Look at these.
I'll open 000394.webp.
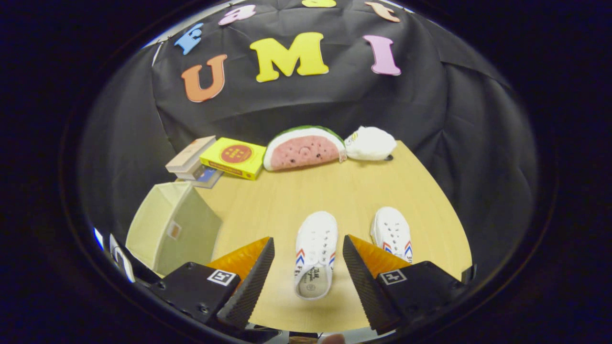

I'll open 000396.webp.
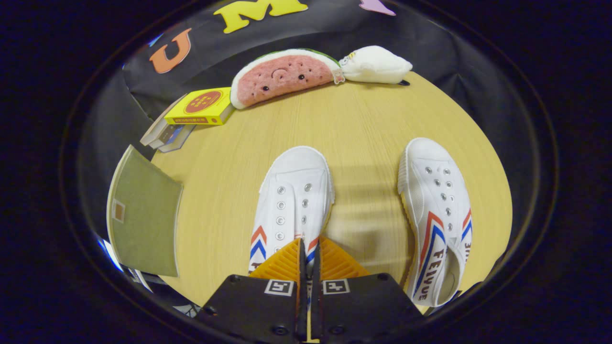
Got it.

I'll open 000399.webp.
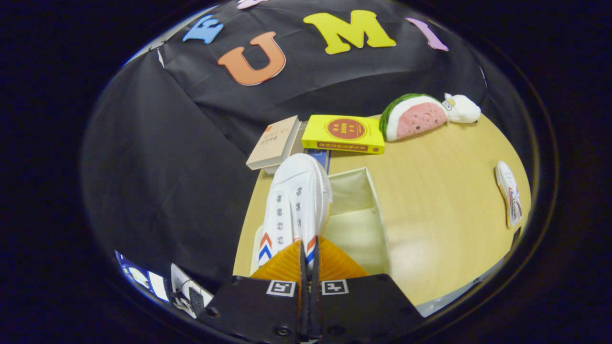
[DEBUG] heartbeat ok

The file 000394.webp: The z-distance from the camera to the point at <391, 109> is 67 centimetres.
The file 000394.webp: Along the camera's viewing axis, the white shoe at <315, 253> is 24 centimetres out.
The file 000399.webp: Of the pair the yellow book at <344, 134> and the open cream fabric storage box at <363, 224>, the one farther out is the yellow book.
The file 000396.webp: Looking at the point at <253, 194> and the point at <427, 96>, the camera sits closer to the point at <253, 194>.
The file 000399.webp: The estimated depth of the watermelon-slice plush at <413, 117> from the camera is 38 centimetres.
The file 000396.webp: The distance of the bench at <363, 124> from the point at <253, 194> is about 23 centimetres.
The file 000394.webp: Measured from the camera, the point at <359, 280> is 8 centimetres away.
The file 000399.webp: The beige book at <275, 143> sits 52 centimetres from the camera.
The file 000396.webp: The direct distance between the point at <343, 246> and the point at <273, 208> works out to 9 centimetres.
